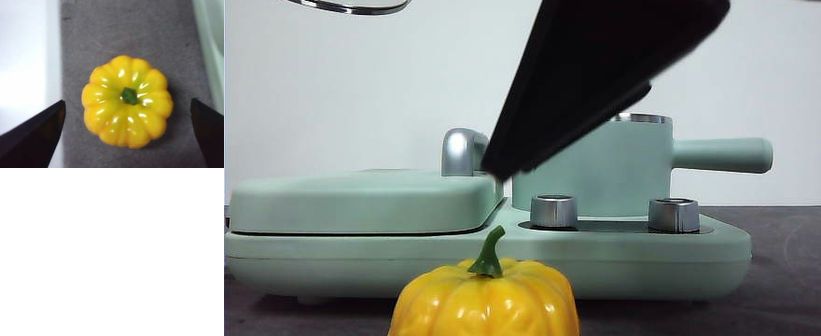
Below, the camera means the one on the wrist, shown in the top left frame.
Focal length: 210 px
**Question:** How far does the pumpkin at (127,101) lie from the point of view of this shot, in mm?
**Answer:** Looks like 157 millimeters.

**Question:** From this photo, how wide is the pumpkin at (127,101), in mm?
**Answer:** Something like 68 millimeters.

